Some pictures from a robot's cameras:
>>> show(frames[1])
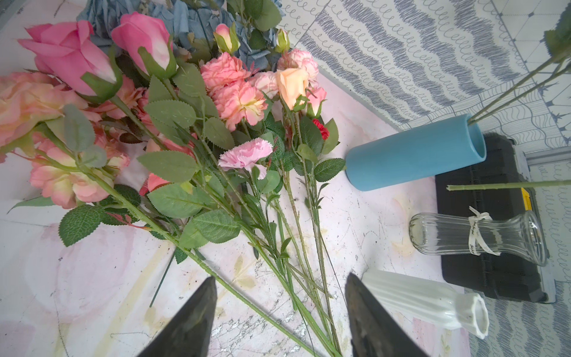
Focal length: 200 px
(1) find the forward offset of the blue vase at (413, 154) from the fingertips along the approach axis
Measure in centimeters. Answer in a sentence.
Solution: Looking down the gripper's axis, the fingertips are behind the blue vase at (413, 154) by 24.9 cm.
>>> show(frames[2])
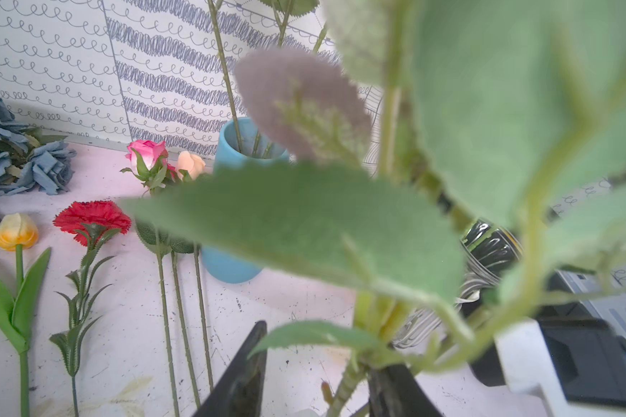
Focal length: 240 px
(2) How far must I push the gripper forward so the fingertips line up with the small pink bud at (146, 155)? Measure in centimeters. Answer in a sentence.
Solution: Along the gripper's pointing direction, the small pink bud at (146, 155) lies ahead of the fingertips by 27.4 cm.
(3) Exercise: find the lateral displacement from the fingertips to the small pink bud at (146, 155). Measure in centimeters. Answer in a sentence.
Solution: The lateral move that lines the hand up with the small pink bud at (146, 155) is 24.5 cm left.
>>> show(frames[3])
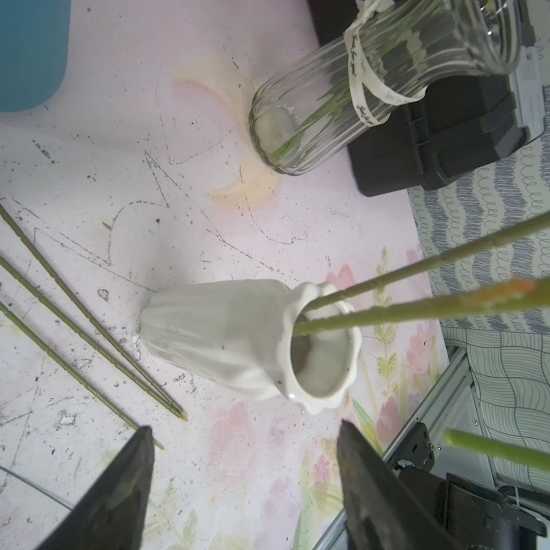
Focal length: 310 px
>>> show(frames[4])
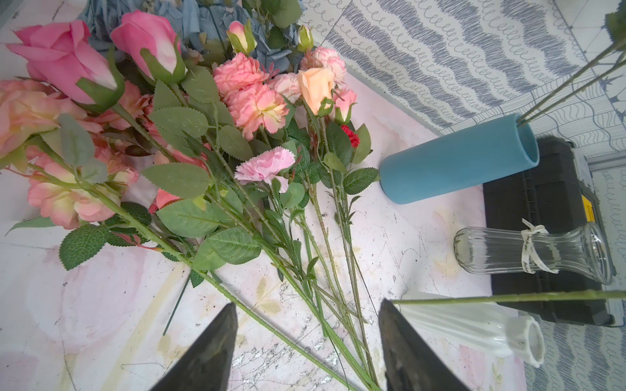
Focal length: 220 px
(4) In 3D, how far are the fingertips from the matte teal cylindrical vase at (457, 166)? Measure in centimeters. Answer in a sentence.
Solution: Measured at the fingertips, my distance to the matte teal cylindrical vase at (457, 166) is 33.0 cm.
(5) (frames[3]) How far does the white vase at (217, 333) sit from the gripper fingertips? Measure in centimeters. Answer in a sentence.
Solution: The Euclidean distance from the gripper fingertips to the white vase at (217, 333) is 6.2 cm.
